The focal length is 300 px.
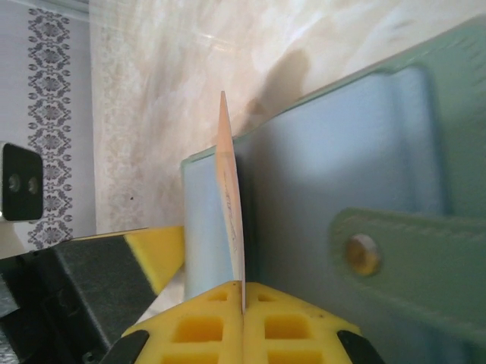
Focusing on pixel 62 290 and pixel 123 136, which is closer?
pixel 62 290

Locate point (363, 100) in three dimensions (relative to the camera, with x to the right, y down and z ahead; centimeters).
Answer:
(3.0, -2.1, 7.4)

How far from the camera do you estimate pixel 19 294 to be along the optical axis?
0.442 ft

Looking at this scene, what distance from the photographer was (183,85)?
198mm

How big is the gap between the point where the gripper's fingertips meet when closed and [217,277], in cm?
4.7

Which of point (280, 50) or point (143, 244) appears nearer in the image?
point (280, 50)

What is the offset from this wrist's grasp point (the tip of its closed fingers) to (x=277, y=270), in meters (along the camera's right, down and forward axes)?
(0.011, -0.006, 0.010)

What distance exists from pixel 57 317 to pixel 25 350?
0.068 feet

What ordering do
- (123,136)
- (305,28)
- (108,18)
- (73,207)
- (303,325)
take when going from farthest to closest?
(73,207), (108,18), (123,136), (305,28), (303,325)

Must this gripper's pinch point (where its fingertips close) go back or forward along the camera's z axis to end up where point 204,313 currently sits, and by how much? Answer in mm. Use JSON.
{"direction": "back", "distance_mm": 22}

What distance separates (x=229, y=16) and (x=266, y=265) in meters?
0.12

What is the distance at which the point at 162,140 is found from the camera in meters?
0.23

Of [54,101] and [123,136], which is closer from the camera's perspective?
[123,136]

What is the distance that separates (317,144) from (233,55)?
0.273 ft

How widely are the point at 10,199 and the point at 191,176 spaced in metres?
0.10

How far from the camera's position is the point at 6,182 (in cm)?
15.3

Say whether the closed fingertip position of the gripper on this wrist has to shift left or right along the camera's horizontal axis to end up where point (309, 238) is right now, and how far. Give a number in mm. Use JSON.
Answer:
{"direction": "right", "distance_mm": 19}

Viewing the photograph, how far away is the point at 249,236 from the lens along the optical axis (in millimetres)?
118

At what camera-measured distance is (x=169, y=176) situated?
0.724 feet

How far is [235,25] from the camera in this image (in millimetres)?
144

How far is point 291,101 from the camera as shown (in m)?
0.11

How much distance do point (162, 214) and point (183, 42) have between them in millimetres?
126

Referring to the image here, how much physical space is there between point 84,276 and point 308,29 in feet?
0.48

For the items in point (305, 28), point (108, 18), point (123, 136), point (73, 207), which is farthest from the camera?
point (73, 207)

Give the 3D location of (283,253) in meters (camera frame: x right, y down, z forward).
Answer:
(0.013, 0.023, 0.101)

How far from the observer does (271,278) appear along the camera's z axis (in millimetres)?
107

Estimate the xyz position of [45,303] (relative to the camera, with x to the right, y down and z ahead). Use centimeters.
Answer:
(-9.7, 5.8, 14.6)
